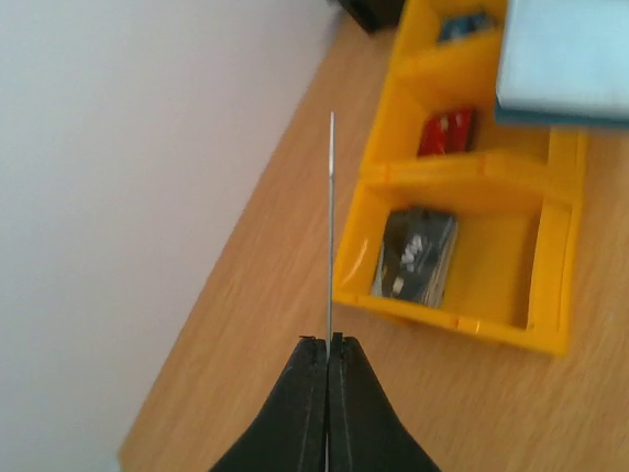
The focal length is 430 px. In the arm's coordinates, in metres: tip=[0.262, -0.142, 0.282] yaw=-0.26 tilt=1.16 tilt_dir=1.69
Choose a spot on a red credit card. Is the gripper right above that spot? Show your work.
Red credit card: pixel (447, 133)
Where the gripper would land: (608, 442)
Offset right in the image ≈ -0.060 m
Offset up in the image ≈ 0.281 m
Image right, in the arm's axes = (cos(yaw), sin(yaw)) = (cos(-0.26), sin(-0.26)) = (0.966, -0.257)
Image up, in the arm's axes = (-sin(yaw), cos(yaw)) = (0.257, 0.966)
Move = offset right · image right + offset up · image up = -0.060 · (0.966, -0.257) + 0.281 · (0.257, 0.966) = (0.014, 0.287) m
Goal = tip + move = (0.262, -0.142) + (0.014, 0.287) = (0.276, 0.145) m
Length of the move = √(0.014² + 0.287²) = 0.287 m
Lined up (within 0.02 m)? 0.287 ≥ 0.02, so no
